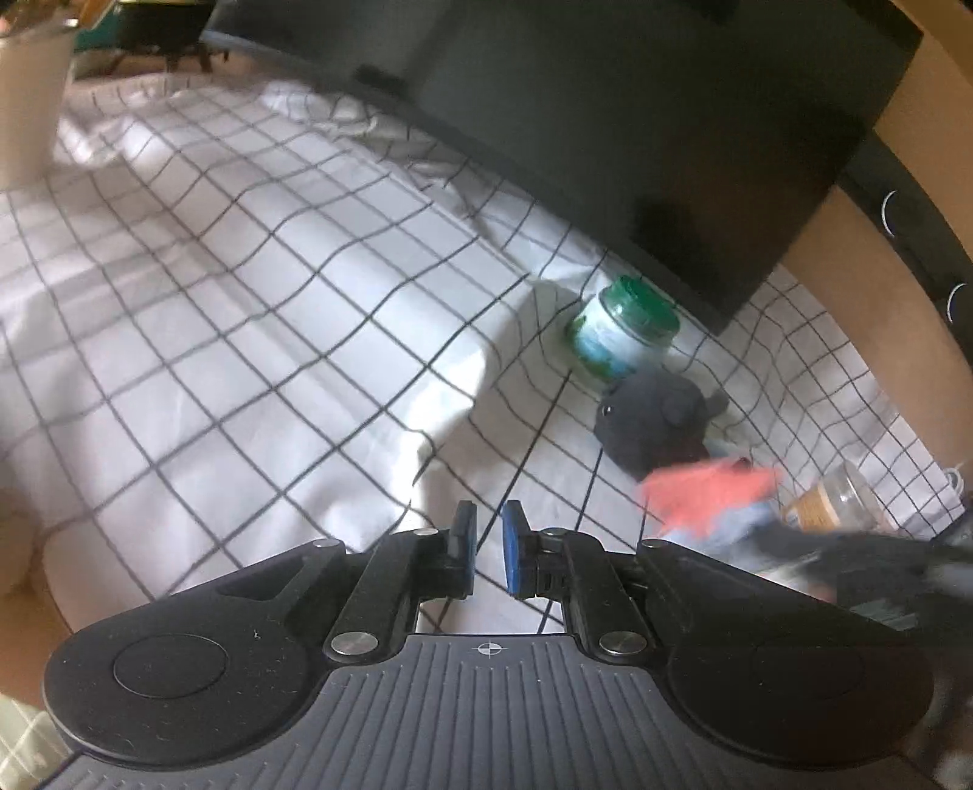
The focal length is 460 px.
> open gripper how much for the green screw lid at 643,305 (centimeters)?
6.3 cm
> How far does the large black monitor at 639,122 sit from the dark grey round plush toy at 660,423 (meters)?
0.240 m
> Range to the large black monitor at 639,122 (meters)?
0.305 m
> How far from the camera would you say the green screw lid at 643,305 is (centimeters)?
32.9 cm
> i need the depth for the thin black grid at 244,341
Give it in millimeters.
225 mm
